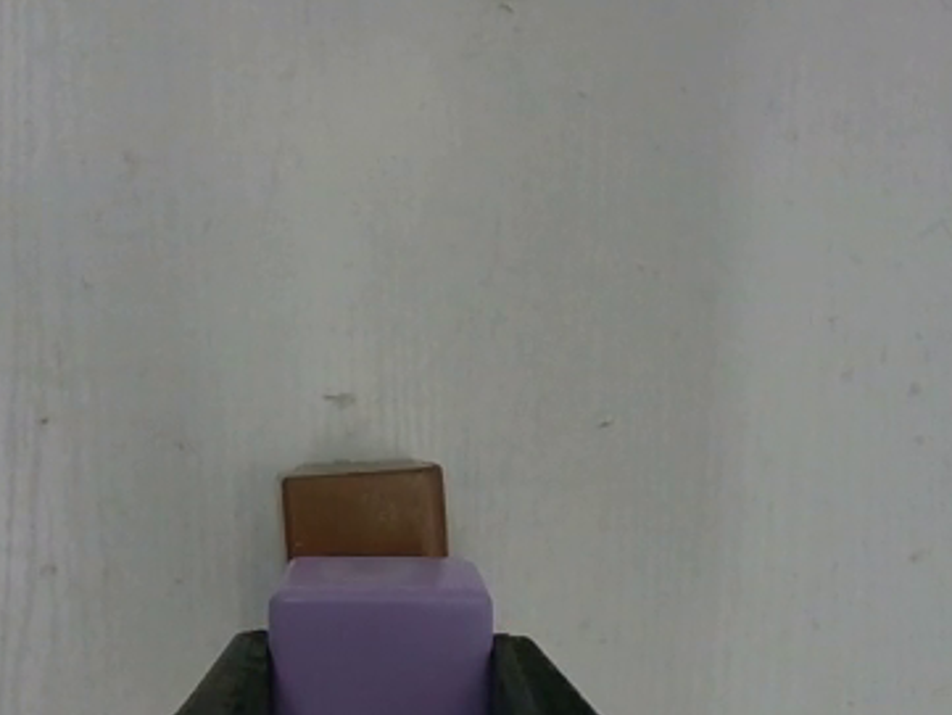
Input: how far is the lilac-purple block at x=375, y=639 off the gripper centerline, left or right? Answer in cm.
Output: 0.2cm left
